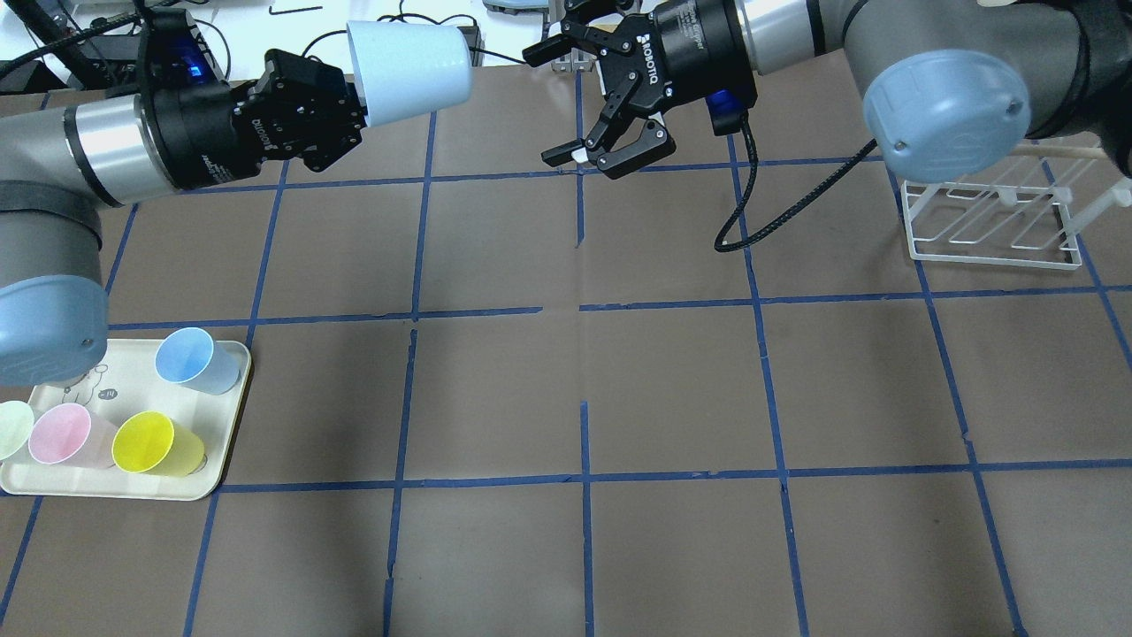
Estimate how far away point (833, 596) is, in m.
0.716
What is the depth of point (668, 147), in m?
0.475
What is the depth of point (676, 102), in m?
0.469
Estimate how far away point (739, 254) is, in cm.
90.5
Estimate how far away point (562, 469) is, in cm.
79.2
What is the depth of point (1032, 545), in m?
0.727
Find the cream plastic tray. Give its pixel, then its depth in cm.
(212, 418), 84.1 cm
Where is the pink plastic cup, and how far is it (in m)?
(68, 434), 0.804 m
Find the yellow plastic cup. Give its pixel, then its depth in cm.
(146, 441), 79.6 cm
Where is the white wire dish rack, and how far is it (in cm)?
(996, 221), 85.2 cm
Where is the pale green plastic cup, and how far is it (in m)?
(17, 423), 0.801 m
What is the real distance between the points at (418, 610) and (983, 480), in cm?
70.6
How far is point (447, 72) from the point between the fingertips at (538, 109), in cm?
8.2
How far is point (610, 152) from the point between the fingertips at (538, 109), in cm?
8.6
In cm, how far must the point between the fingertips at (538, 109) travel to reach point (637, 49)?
9.6
